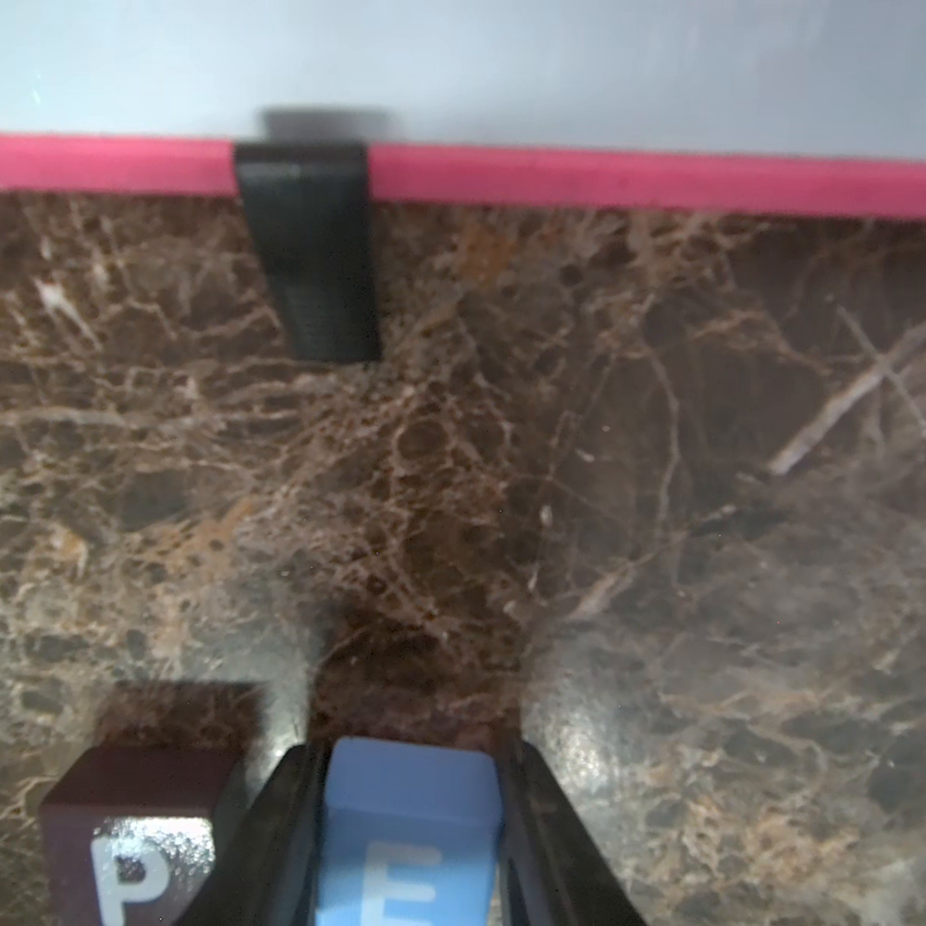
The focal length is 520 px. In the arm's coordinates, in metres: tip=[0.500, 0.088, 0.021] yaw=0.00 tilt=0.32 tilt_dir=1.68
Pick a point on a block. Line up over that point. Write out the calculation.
Block: at (413, 812)
Spot straight below the gripper: (408, 771)
Error right in the picture ≈ 0.001 m
Error up in the picture ≈ 0.003 m
Picture right, in the arm's axes = (cos(yaw), sin(yaw)) = (cos(0.00), sin(0.00)) = (1.000, 0.000)
Picture up, in the arm's axes = (-sin(yaw), cos(yaw)) = (0.000, 1.000)
Move = error right × picture right + error up × picture up = 0.001 × (1.000, 0.000) + 0.003 × (0.000, 1.000) = (0.001, 0.003) m
Goal = tip + move = (0.500, 0.088) + (0.001, 0.003) = (0.501, 0.091) m
Distance to move = √(0.001² + 0.003²) = 0.003 m
Lined up to begin with (within 0.02 m)? 0.003 < 0.02, so yes
